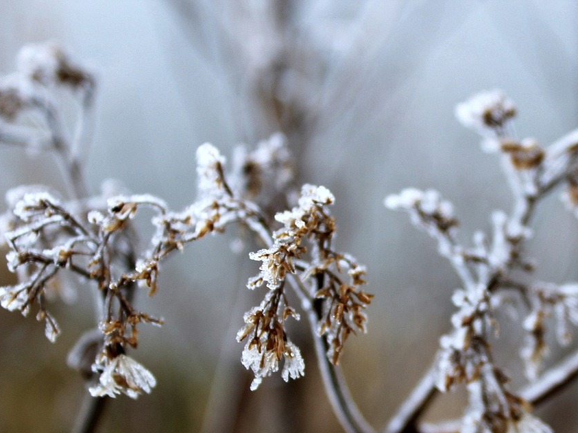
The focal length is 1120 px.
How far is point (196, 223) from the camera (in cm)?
18.2
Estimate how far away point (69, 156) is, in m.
0.236
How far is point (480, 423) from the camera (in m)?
0.195
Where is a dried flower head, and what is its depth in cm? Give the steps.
Location: (51, 66)
Endpoints: (18, 53), (93, 81)
Span in pixels = sqrt((93 - 18)^2 + (81 - 53)^2) = 80 px
Real span: about 1.7 cm
Distance from the camera = focal length * real span / span in pixels = 1120 * 1.7 / 80 = 23.8 cm
